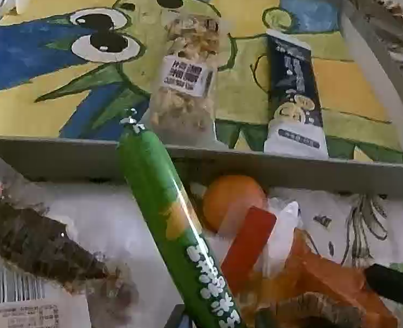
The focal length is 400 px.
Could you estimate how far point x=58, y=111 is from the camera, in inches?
Roughly 9.9 inches.
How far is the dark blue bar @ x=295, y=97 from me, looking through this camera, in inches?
Roughly 11.0 inches.
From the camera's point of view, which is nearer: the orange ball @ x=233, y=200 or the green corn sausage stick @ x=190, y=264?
The green corn sausage stick.
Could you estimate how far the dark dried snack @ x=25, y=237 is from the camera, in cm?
Roughly 16.6 centimeters.
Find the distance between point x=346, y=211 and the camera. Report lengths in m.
Roughly 0.239 meters.
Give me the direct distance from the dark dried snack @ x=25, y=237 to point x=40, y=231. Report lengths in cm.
Roughly 0.8 centimeters.
